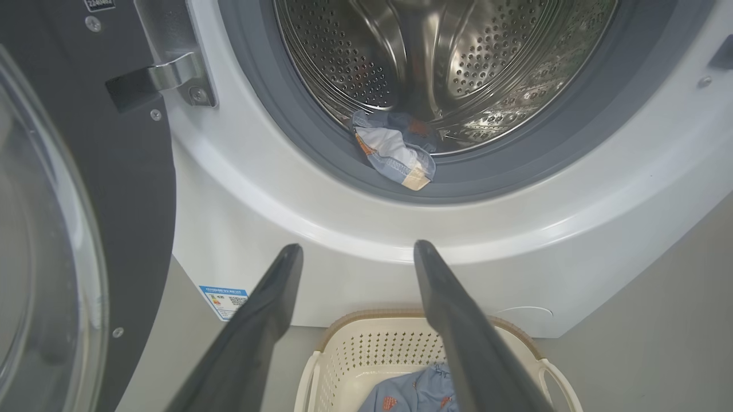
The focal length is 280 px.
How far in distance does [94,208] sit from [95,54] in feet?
0.26

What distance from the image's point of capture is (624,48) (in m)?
0.20

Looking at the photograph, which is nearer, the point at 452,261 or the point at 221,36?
the point at 221,36

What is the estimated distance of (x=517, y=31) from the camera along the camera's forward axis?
0.46m

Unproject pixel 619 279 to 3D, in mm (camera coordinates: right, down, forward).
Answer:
(308, 96, 334)

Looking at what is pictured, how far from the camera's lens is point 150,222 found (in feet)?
0.61

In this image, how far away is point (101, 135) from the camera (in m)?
0.14

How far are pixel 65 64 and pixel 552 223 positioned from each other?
0.37 meters

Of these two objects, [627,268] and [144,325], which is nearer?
[144,325]

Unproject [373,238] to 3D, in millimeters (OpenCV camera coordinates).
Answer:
(8, 43, 316)

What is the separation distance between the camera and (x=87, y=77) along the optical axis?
0.428 feet

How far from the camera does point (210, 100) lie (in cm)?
21.1

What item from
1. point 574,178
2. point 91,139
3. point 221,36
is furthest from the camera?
point 574,178

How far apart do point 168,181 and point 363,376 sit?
372mm

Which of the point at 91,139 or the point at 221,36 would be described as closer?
the point at 91,139

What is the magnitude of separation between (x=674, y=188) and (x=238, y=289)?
1.558 ft

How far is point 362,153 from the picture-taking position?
0.919ft

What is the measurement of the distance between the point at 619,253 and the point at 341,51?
476 mm

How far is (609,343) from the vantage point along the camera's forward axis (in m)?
0.47

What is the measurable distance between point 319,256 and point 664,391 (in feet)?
1.90

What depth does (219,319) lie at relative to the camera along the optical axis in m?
0.46

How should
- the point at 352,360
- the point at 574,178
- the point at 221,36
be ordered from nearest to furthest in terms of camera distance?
the point at 221,36
the point at 574,178
the point at 352,360

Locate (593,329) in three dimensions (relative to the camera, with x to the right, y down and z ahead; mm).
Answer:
(402, 228, 487)
